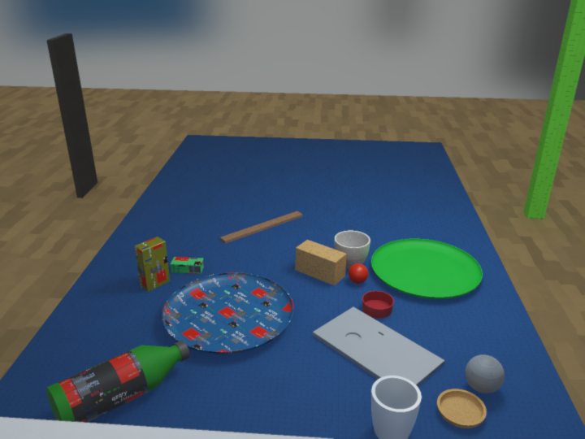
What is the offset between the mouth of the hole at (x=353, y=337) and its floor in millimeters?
4
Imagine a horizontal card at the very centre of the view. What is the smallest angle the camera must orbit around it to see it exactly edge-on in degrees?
27
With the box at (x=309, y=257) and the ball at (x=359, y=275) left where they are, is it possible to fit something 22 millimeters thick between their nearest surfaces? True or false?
false
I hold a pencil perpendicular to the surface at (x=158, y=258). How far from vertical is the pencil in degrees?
90
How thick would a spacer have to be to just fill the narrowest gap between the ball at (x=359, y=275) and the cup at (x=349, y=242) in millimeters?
17
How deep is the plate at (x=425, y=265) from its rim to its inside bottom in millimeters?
14
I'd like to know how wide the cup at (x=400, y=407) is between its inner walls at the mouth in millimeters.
58
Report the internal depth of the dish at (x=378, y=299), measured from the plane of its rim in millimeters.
19
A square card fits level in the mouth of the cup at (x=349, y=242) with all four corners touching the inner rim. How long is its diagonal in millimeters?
69
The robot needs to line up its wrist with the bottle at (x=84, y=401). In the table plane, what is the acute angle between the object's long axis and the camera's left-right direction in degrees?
39
